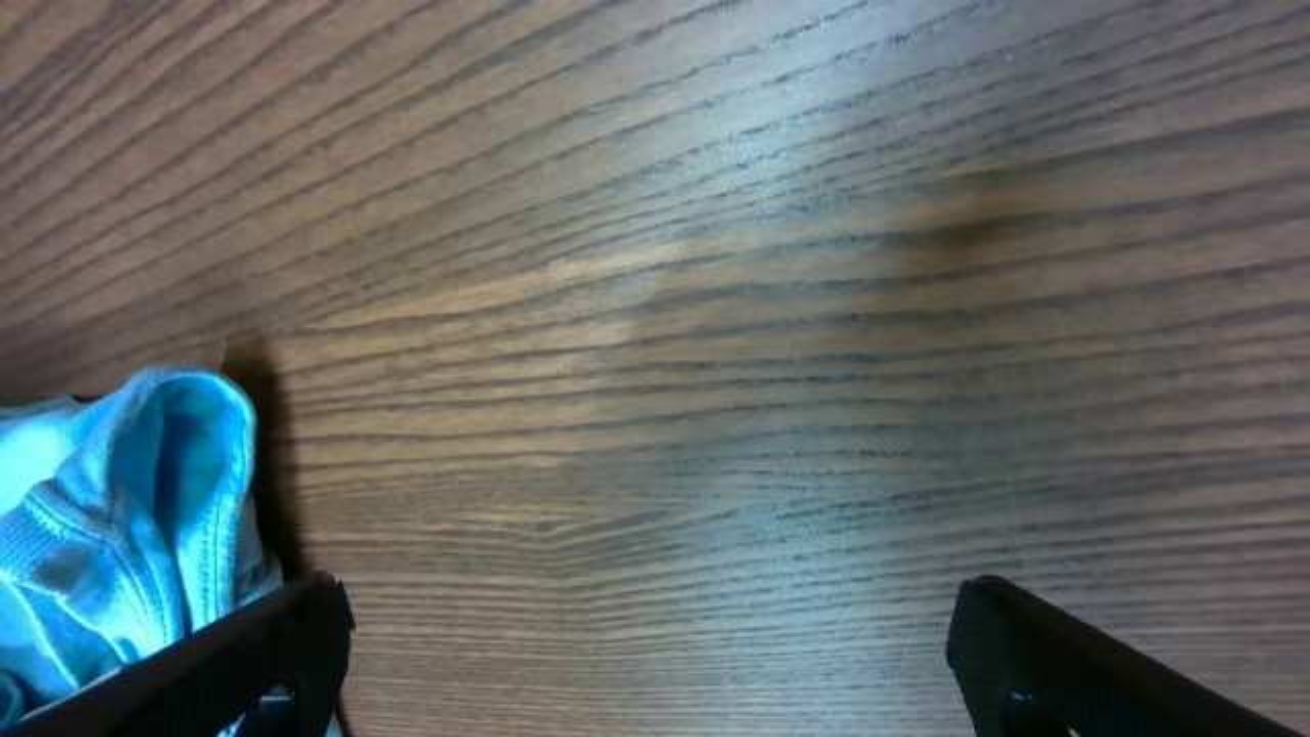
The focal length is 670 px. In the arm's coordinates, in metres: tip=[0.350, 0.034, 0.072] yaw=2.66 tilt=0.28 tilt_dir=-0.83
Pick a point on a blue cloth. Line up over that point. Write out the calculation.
Blue cloth: at (134, 559)
Going straight down, the gripper lands at: (734, 402)
Offset right in the image ≈ -0.164 m
Offset up in the image ≈ -0.051 m
Image right, in the arm's axes = (cos(yaw), sin(yaw)) = (cos(2.66), sin(2.66)) = (-0.886, 0.463)
Image up, in the arm's axes = (-sin(yaw), cos(yaw)) = (-0.463, -0.886)
Move = offset right · image right + offset up · image up = -0.164 · (-0.886, 0.463) + (-0.051) · (-0.463, -0.886) = (0.169, -0.031) m
Goal = tip + move = (0.350, 0.034) + (0.169, -0.031) = (0.519, 0.003) m
Length of the move = √(0.169² + (-0.031)²) = 0.172 m
Already lined up (within 0.02 m)? 0.172 ≥ 0.02, so no
